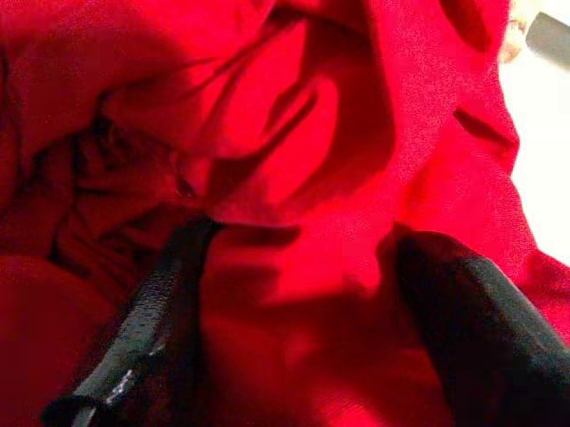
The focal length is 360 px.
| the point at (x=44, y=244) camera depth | 9 centimeters |
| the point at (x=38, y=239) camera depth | 9 centimeters |
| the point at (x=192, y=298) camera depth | 7 centimeters |
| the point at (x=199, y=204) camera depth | 9 centimeters |
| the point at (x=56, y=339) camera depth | 8 centimeters |
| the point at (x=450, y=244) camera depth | 8 centimeters |
